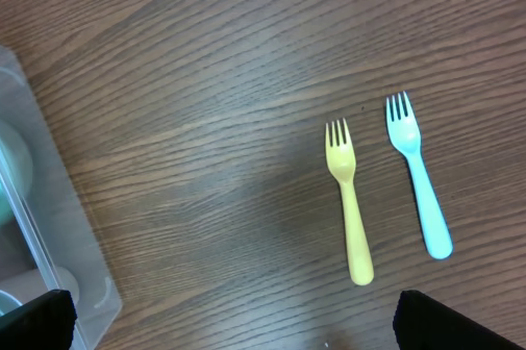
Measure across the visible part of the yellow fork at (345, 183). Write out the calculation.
Physical size ≈ 15.7 cm
Edge pixels: (333, 122), (365, 283)
Size in pixels = sqrt((365 - 333)^2 + (283 - 122)^2) = 164 px
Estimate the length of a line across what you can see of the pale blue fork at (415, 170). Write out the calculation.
Physical size ≈ 15.7 cm
Edge pixels: (393, 95), (441, 258)
Size in pixels = sqrt((441 - 393)^2 + (258 - 95)^2) = 170 px
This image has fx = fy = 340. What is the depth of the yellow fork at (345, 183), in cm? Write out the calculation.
Distance = focal length * physical size / size in pixels = 340 * 15.7 / 164 = 32.5 cm
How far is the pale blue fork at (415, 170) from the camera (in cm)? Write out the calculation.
Distance = focal length * physical size / size in pixels = 340 * 15.7 / 170 = 31.4 cm
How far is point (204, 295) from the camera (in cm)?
35.4
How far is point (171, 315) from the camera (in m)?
0.36
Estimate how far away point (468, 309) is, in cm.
32.3
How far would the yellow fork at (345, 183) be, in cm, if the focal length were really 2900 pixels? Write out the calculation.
Distance = focal length * physical size / size in pixels = 2900 * 15.7 / 164 = 277.6 cm
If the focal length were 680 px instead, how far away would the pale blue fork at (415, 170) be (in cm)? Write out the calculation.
Distance = focal length * physical size / size in pixels = 680 * 15.7 / 170 = 62.8 cm
